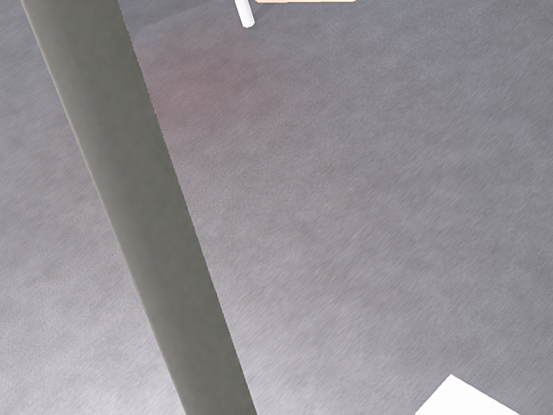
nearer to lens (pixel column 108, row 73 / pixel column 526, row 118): pixel column 108, row 73
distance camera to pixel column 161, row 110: 2.5m
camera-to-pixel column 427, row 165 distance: 2.1m
